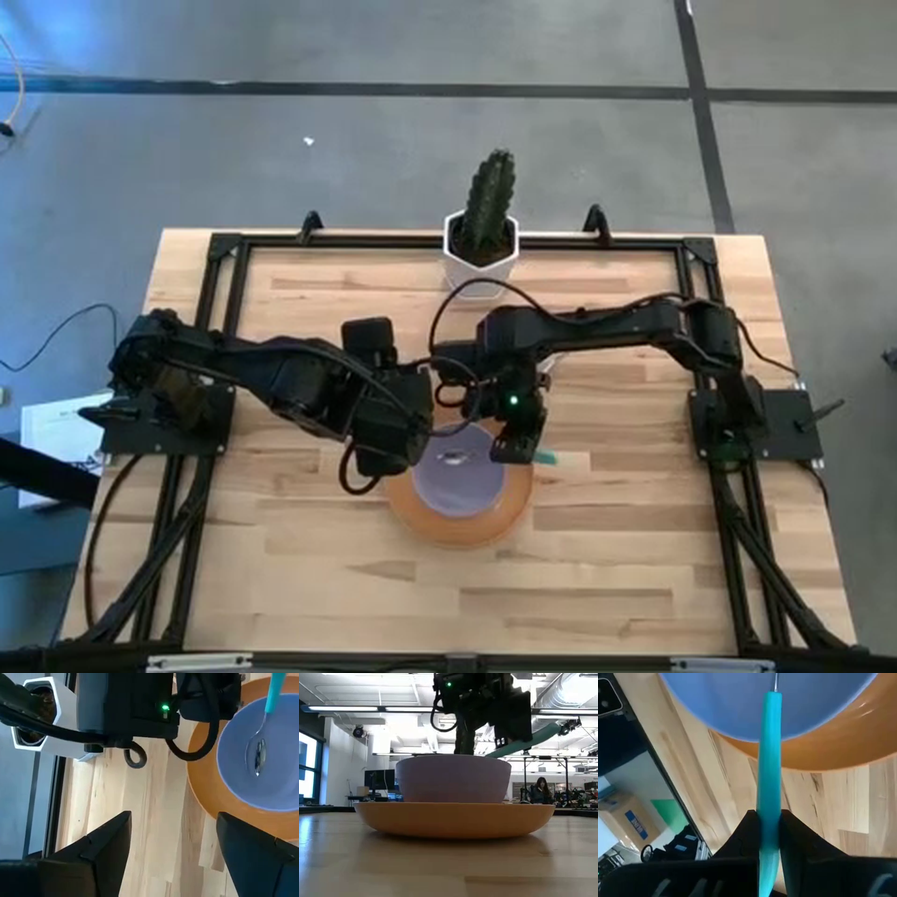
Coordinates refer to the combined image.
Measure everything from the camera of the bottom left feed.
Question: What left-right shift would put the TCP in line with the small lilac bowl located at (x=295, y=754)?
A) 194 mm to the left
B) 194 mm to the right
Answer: B)

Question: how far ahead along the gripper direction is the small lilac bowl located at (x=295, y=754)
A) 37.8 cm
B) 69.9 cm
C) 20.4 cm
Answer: C)

